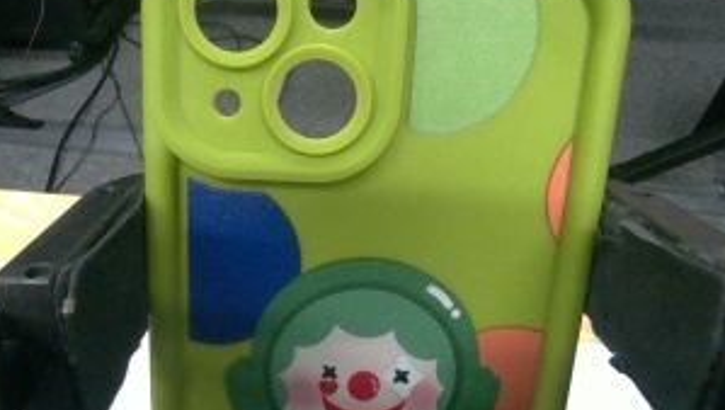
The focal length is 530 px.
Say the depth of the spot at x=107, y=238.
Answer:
6.9 centimetres.
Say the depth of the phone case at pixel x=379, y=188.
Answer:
8.1 centimetres.
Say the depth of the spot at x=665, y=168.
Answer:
121.0 centimetres.
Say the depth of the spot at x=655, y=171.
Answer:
121.8 centimetres.
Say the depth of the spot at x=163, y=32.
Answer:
7.2 centimetres.
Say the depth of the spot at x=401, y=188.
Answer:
8.2 centimetres.
